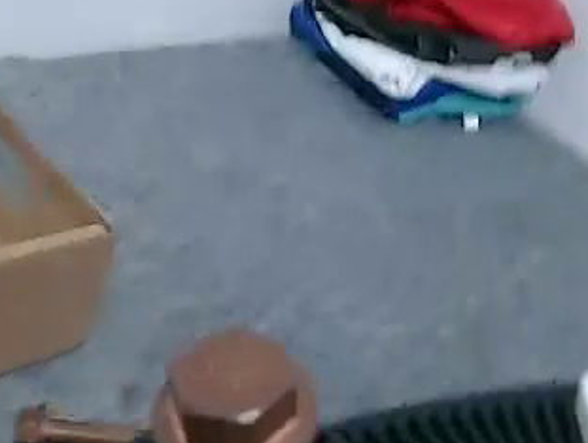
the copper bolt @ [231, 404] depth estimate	107 mm.
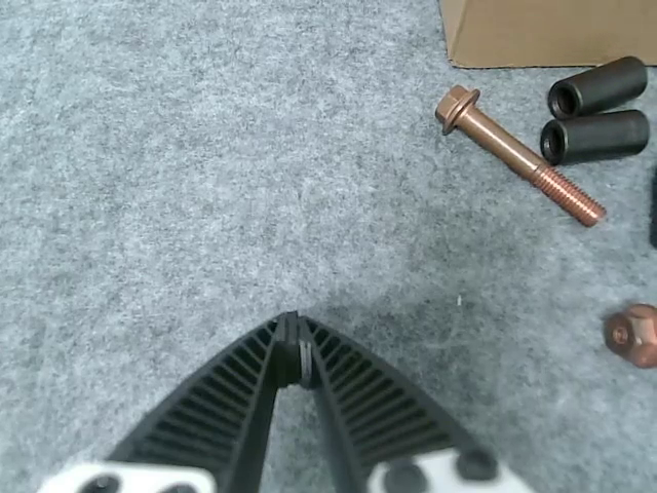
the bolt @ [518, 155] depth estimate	180 mm.
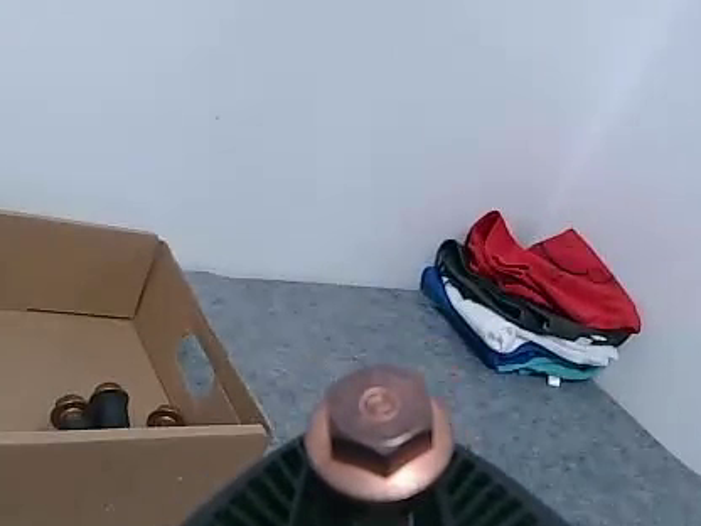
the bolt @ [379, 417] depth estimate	112 mm.
